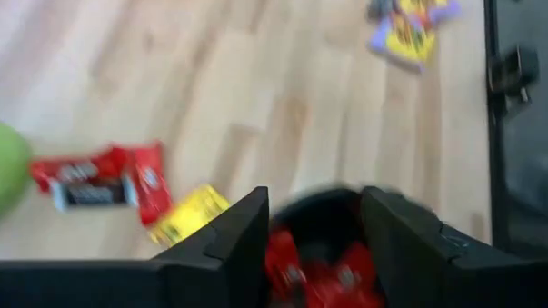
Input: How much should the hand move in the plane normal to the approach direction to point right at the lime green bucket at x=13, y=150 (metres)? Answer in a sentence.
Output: The in-plane displacement from the gripper axis to the lime green bucket at x=13, y=150 amounts to 0.27 m to the left and 0.04 m down.
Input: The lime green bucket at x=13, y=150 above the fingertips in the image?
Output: Yes.
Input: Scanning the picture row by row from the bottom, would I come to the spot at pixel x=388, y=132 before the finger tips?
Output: No.
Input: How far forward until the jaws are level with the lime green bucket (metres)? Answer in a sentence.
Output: Only counting the approach direction, the lime green bucket is forward of the fingertip plane by 0.16 m.
